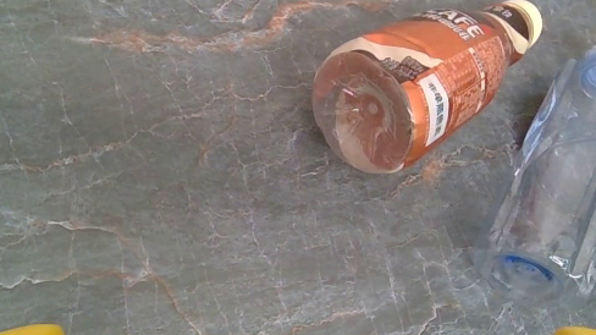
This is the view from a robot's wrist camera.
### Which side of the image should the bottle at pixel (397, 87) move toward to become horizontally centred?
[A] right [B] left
B

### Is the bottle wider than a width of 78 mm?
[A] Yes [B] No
B

